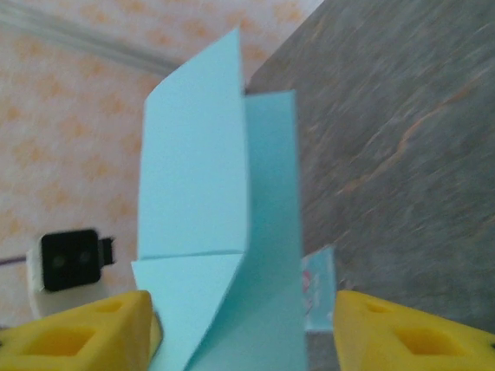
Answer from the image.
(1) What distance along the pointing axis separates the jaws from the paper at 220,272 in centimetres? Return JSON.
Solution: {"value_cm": 5}
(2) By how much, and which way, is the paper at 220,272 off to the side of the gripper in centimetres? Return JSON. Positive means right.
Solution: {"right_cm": -1}
